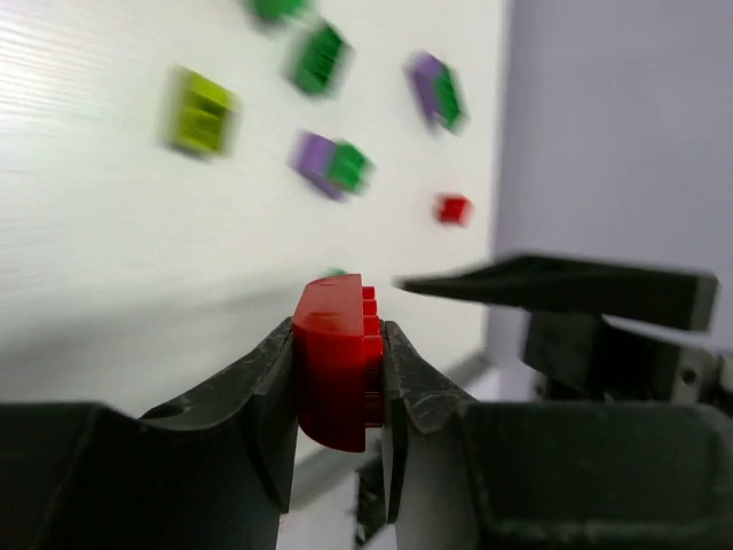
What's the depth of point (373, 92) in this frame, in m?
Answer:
0.430
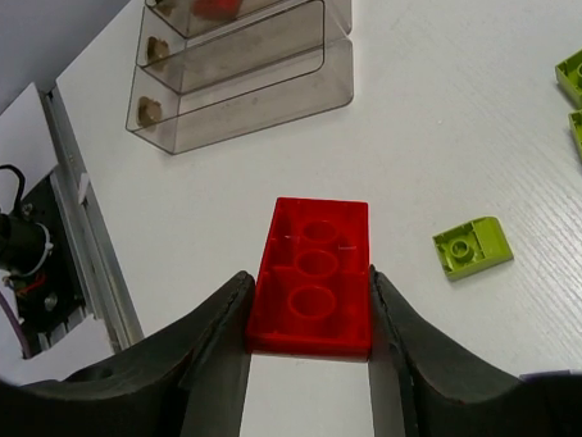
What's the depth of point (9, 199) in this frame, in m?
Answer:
0.724
